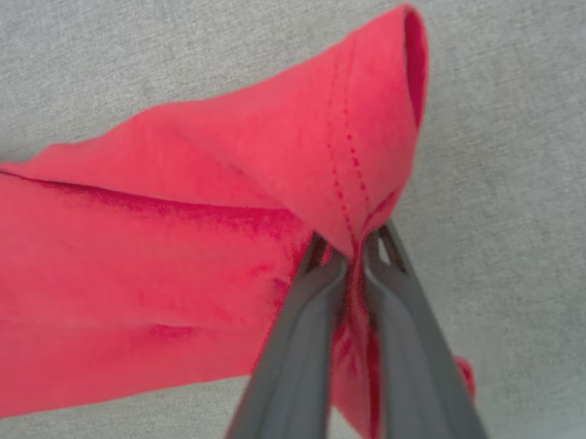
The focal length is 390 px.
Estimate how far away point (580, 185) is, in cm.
16.3
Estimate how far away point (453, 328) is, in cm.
17.3
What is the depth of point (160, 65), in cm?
18.7
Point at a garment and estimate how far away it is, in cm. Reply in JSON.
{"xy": [82, 270], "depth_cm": 18.1}
